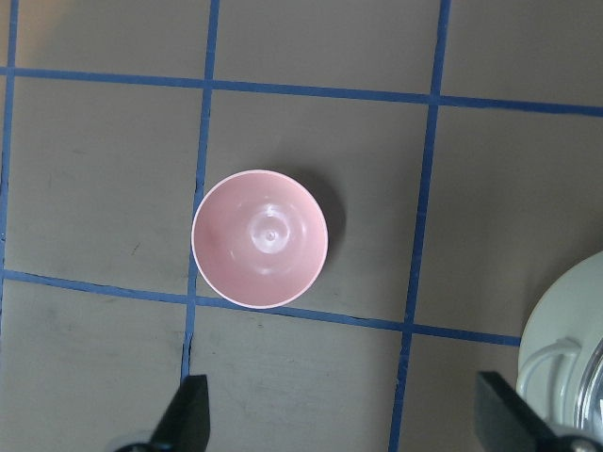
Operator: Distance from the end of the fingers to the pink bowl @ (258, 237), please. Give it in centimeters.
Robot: About 31.6cm
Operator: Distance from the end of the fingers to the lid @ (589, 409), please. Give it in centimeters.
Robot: About 26.1cm
